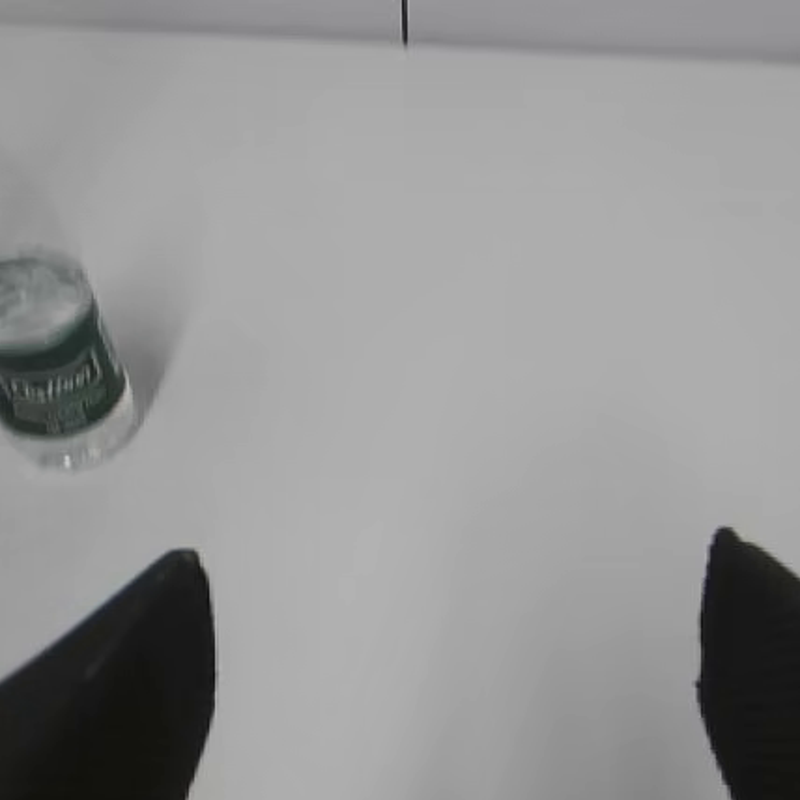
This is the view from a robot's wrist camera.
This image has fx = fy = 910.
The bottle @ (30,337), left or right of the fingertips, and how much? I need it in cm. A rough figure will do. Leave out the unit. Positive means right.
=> -17
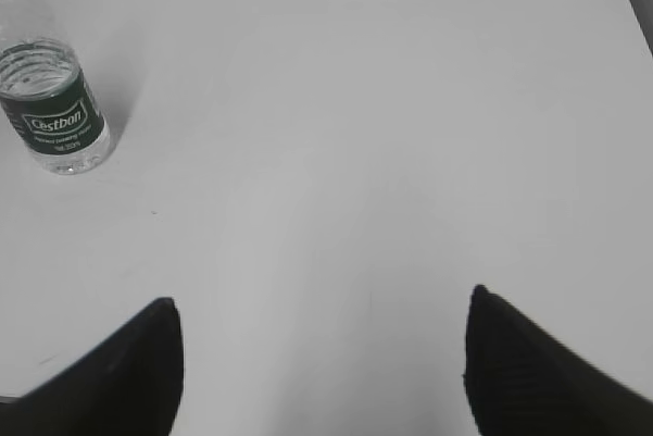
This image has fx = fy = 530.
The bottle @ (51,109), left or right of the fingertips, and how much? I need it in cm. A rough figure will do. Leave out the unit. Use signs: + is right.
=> -18
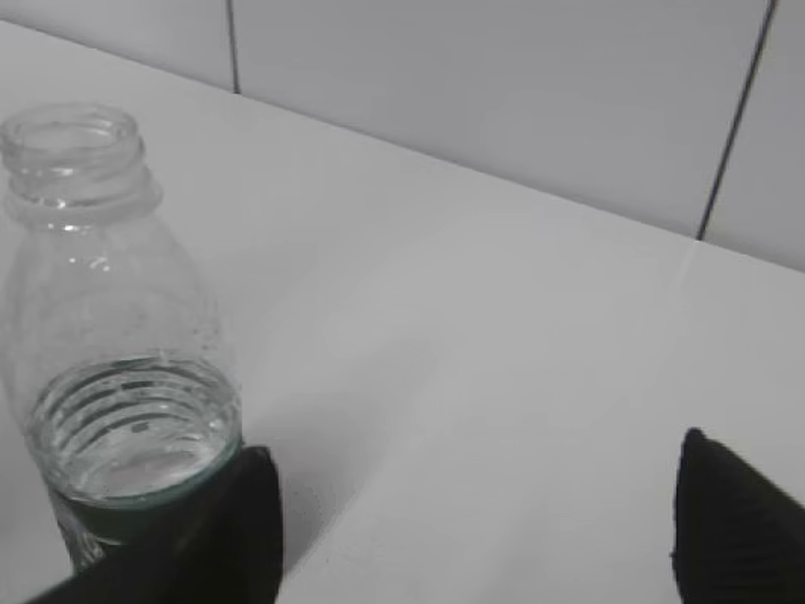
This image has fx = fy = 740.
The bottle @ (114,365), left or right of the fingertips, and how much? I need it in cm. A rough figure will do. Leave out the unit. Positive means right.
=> -10
